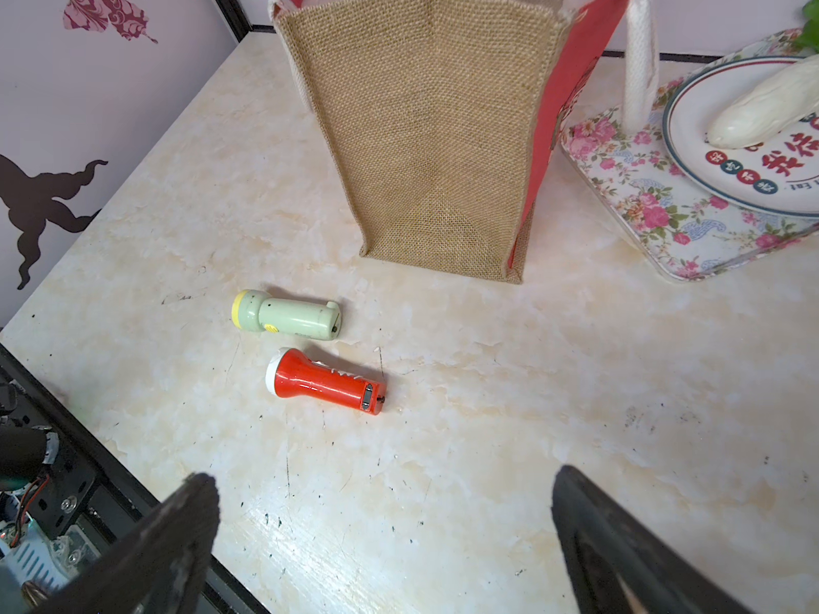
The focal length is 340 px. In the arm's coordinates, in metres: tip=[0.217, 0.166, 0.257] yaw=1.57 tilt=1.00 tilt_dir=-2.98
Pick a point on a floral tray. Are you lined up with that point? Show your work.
Floral tray: at (699, 235)
Where the gripper would land if lowered vertically: (453, 500)
Gap right in the image ≈ 0.261 m
Gap up in the image ≈ 0.215 m
Image right, in the arm's axes = (cos(yaw), sin(yaw)) = (cos(1.57), sin(1.57)) = (0.001, 1.000)
Image up, in the arm's axes = (-sin(yaw), cos(yaw)) = (-1.000, 0.001)
Move = gap right × image right + gap up × image up = 0.261 × (0.001, 1.000) + 0.215 × (-1.000, 0.001) = (-0.215, 0.261) m
New position = tip + move = (0.217, 0.166) + (-0.215, 0.261) = (0.002, 0.427) m
Length of the move = √((-0.215)² + 0.261²) = 0.338 m
Lined up (within 0.02 m)? 0.338 ≥ 0.02, so no
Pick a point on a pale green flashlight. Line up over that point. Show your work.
Pale green flashlight: at (259, 312)
Where the gripper would land if lowered vertically: (453, 500)
Gap right in the image ≈ -0.196 m
Gap up in the image ≈ 0.170 m
Image right, in the arm's axes = (cos(yaw), sin(yaw)) = (cos(1.57), sin(1.57)) = (0.001, 1.000)
Image up, in the arm's axes = (-sin(yaw), cos(yaw)) = (-1.000, 0.001)
Move = gap right × image right + gap up × image up = -0.196 × (0.001, 1.000) + 0.170 × (-1.000, 0.001) = (-0.170, -0.196) m
New position = tip + move = (0.217, 0.166) + (-0.170, -0.196) = (0.047, -0.030) m
Length of the move = √((-0.170)² + (-0.196)²) = 0.259 m
Already lined up (within 0.02 m)? 0.259 ≥ 0.02, so no
